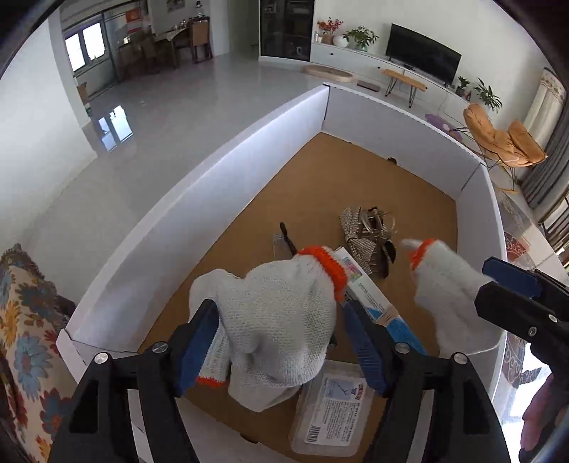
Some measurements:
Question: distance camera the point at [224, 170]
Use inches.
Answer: 8.0 inches.

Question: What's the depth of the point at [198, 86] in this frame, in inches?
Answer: 75.5 inches.

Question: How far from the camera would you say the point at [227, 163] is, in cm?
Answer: 20.1 centimeters.

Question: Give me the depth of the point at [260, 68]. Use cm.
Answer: 223.9 centimeters.

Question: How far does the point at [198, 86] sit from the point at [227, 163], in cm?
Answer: 261.4 centimeters.

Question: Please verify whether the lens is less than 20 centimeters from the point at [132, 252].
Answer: Yes.

